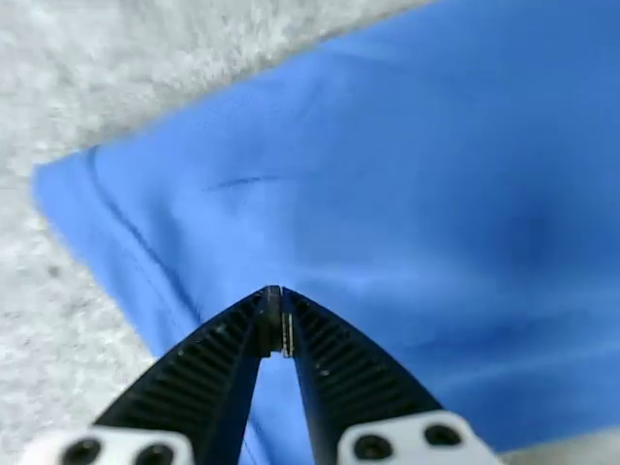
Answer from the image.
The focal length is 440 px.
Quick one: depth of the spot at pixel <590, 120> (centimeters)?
12.6cm

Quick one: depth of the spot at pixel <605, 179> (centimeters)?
13.3cm

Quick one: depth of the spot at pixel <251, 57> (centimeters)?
12.1cm

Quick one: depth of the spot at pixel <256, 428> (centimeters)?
17.1cm

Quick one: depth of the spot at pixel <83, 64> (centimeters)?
12.1cm

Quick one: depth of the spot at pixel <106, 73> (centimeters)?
12.2cm

